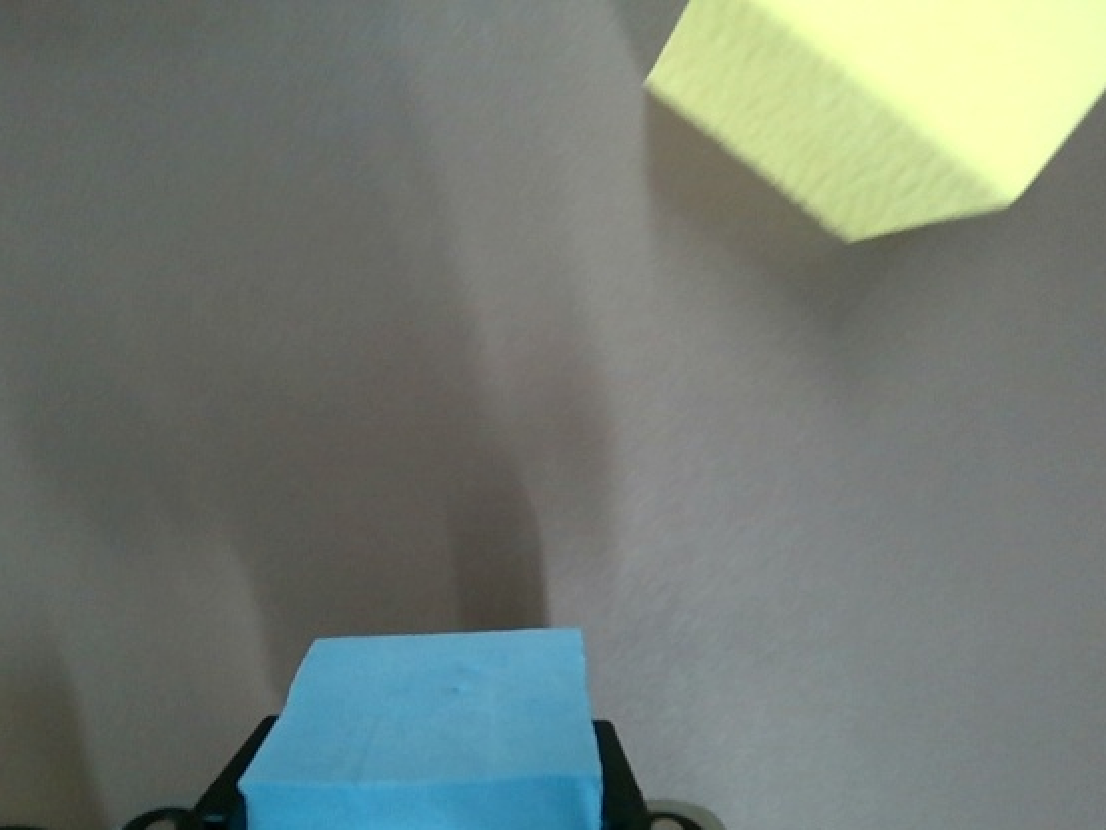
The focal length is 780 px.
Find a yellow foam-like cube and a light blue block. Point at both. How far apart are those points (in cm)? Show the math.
Yellow foam-like cube: pixel (894, 115), depth ≈ 12.0 cm
Light blue block: pixel (423, 786), depth ≈ 12.0 cm
Offset across the image ≈ 12.8 cm
Depth offset = 12.0 − 12.0 = 0.0 cm
Distance = √(offset across the image² + depth offset²) = √(12.8² + 0.0²) = 12.8 cm
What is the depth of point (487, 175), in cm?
17.9
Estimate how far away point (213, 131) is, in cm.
17.8
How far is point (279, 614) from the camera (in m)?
0.205
